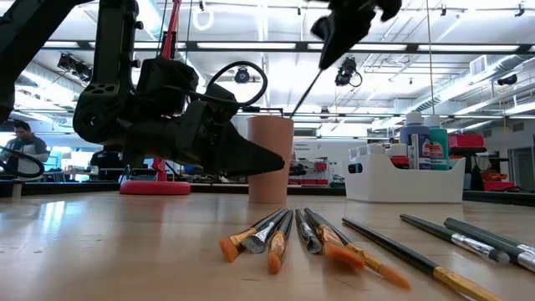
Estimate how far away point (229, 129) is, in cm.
32.0
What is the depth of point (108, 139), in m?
0.354
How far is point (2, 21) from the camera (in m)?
0.373
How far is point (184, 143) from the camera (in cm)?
26.4
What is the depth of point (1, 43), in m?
0.370
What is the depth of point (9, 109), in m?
0.408
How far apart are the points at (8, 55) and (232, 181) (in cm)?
35.4
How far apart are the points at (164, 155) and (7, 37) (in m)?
0.277
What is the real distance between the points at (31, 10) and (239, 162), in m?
0.363
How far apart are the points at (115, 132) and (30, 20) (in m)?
0.201
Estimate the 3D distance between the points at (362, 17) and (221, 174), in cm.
29.8
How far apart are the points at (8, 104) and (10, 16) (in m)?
0.123
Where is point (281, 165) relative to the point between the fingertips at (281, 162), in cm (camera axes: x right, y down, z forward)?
0.1, 0.4, 1.1
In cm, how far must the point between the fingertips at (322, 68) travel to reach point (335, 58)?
2.4
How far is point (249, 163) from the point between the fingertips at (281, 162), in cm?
4.3
